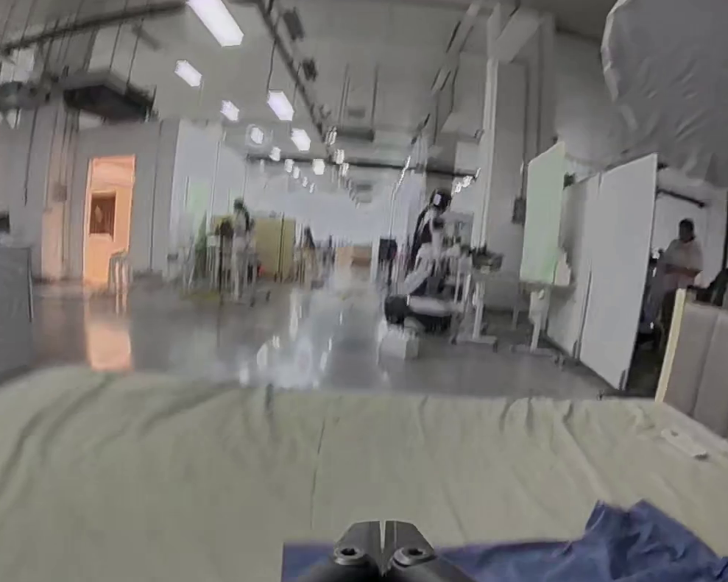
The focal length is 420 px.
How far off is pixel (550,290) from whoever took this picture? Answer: Approx. 425.0 centimeters.
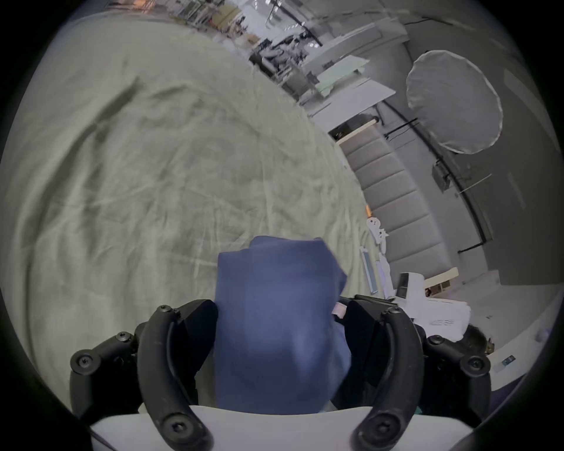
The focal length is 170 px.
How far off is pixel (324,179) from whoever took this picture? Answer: Approx. 41.4 centimeters.
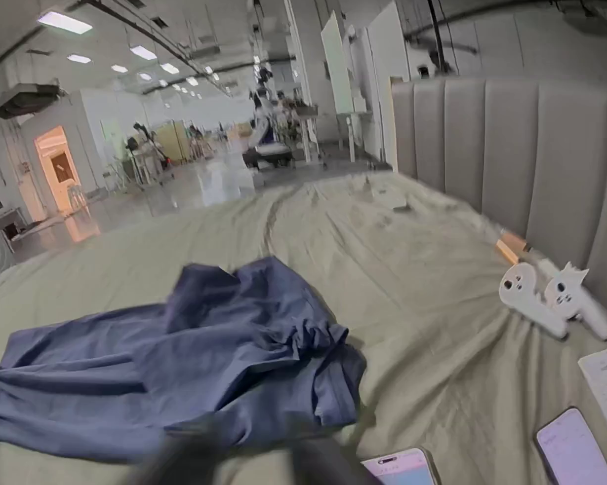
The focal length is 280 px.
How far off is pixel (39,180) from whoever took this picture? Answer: Approx. 496.1 centimeters.
